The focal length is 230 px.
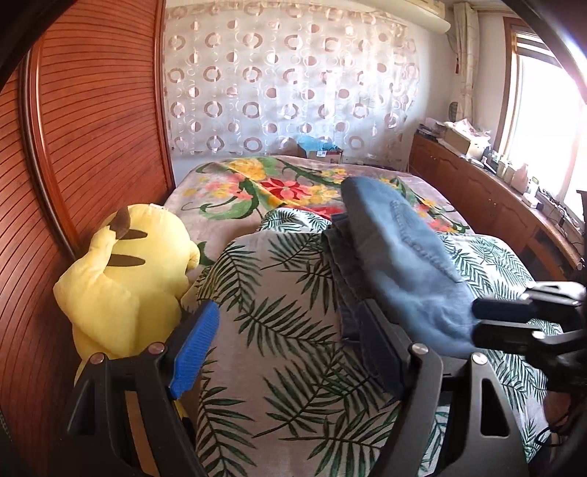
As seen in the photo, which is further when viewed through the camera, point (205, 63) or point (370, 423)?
point (205, 63)

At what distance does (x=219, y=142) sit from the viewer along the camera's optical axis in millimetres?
1684

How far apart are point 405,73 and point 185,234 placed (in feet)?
7.071

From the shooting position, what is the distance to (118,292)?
0.273m

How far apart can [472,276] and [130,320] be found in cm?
55.5

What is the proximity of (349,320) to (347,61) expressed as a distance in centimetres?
196.8

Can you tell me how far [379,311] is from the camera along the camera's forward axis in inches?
3.76

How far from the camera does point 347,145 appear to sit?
181.1 centimetres

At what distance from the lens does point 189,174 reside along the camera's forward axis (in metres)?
1.024

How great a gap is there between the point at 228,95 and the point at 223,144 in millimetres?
426

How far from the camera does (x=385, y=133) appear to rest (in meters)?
1.730

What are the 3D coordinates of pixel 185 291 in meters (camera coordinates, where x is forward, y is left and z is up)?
(0.444, 0.219, -0.095)

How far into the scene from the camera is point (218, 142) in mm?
1688

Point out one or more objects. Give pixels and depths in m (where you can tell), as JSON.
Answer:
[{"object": "jeans", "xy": [400, 264]}, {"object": "floral blanket", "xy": [294, 184], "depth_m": 1.064}, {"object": "curtain", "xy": [286, 92], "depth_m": 1.483}, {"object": "red-brown slatted wardrobe doors", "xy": [92, 121]}, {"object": "bright window", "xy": [543, 121]}, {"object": "bed", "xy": [235, 191], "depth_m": 0.883}]

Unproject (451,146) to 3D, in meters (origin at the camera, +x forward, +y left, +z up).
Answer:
(1.361, -1.355, 0.831)

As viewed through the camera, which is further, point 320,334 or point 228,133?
point 228,133

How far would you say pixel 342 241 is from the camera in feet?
1.017

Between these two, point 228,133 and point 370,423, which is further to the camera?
point 228,133
